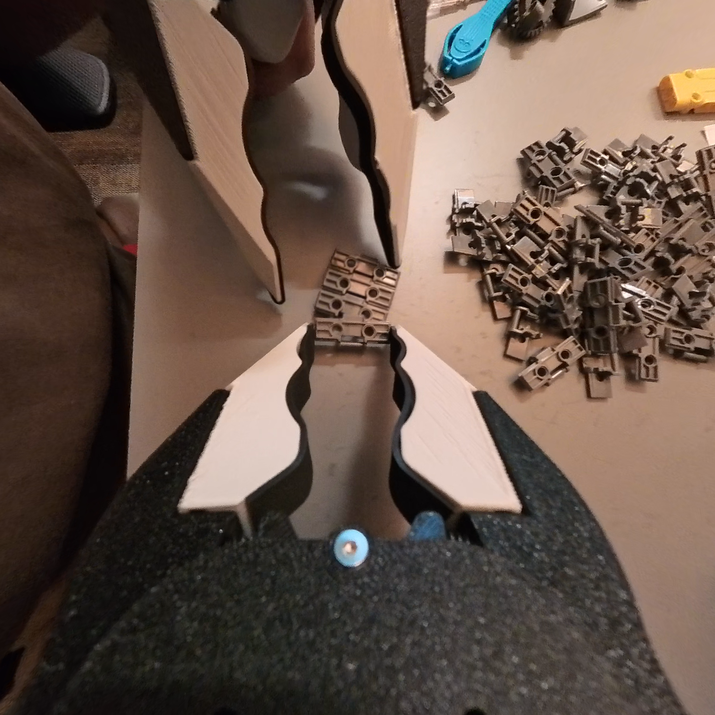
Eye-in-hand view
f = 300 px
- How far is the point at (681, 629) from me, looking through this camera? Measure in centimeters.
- In this image, the depth of the point at (681, 629) is roughly 14.4 cm.
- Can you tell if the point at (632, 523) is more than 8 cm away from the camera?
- yes
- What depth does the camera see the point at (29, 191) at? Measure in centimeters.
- The range from the camera to the point at (29, 191) is 15.3 cm.
